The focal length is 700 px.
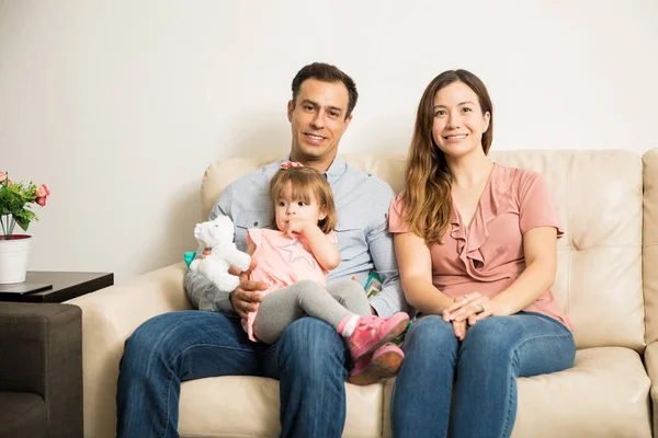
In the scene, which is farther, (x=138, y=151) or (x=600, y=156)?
(x=138, y=151)

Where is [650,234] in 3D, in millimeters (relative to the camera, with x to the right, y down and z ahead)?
(946, 47, 2053)

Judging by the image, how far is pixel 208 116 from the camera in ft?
8.79

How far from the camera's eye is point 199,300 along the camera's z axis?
2049 mm

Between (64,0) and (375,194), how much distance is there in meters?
1.58

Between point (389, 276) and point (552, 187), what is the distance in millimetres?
560

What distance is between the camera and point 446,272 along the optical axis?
76.7 inches

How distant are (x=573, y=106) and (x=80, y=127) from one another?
1875mm

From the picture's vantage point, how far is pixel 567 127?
95.3 inches

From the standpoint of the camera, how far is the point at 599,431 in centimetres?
154

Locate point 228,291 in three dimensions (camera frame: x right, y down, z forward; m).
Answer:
(-0.26, 0.19, 1.81)

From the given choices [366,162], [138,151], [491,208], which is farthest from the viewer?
[138,151]

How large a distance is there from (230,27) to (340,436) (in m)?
1.66

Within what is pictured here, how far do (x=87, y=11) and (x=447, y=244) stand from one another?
176 centimetres

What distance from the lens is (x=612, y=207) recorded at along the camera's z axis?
2051 millimetres

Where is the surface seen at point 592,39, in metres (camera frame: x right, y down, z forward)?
(0.90, -0.61, 2.38)

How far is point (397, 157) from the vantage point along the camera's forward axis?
7.59ft

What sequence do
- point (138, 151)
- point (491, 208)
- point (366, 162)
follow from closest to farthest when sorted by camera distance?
point (491, 208) < point (366, 162) < point (138, 151)

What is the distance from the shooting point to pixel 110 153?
2775mm

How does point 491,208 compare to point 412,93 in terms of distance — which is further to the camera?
point 412,93

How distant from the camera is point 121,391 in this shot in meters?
1.63

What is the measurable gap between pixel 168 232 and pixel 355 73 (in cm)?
96

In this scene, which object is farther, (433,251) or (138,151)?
(138,151)
